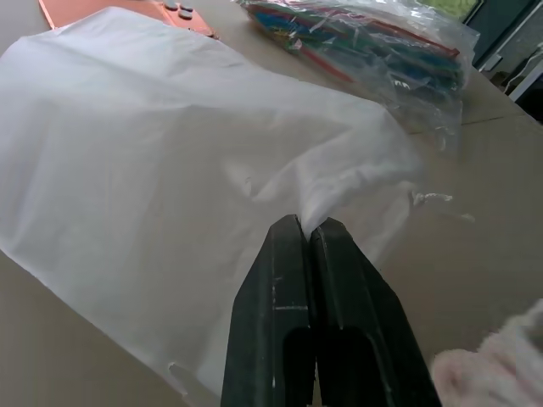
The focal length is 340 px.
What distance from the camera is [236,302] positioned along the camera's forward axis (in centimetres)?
6.6

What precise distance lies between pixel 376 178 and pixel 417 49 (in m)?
0.370

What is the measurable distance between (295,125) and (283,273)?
0.072 meters

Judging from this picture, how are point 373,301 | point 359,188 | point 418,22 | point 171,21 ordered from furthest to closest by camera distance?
point 418,22 > point 171,21 > point 359,188 > point 373,301

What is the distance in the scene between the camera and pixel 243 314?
0.207ft

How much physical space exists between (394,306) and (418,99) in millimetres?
385

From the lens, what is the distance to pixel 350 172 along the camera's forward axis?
99 millimetres

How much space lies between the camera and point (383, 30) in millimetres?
393

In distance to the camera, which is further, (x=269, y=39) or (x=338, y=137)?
(x=269, y=39)

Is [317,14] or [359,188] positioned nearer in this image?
[359,188]

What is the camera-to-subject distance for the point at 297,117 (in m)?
0.127

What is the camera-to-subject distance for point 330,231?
7.9cm

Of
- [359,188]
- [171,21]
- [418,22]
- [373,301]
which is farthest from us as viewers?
[418,22]

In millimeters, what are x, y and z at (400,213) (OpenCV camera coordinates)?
(47, 3, 123)

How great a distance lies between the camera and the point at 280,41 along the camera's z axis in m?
0.384

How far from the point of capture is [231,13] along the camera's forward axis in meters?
0.387

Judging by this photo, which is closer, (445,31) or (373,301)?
(373,301)

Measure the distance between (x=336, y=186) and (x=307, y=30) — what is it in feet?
1.132

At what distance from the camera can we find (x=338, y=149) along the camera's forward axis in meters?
0.115

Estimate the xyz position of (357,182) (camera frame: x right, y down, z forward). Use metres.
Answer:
(0.024, -0.006, 0.094)

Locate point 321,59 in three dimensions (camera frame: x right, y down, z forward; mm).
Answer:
(56, -165, 379)

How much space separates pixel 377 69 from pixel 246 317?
14.92 inches
